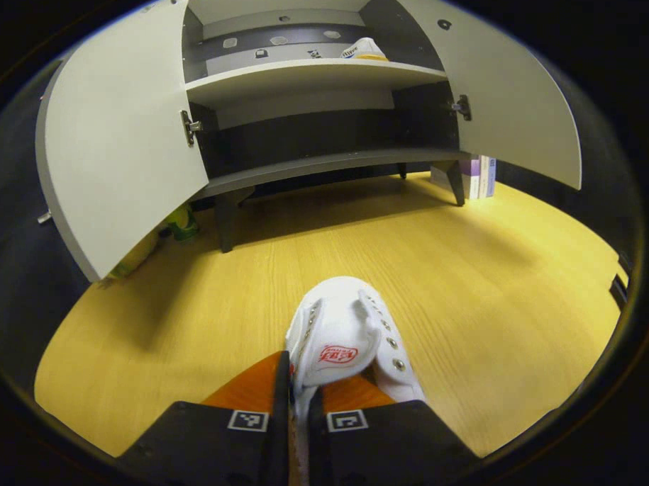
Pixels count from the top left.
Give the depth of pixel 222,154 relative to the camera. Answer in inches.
17.7
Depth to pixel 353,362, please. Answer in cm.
11.4
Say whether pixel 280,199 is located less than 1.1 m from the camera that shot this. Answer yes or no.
yes
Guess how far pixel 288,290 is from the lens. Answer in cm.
26.5
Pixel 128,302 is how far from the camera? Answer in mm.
257
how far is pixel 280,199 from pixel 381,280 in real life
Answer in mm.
403
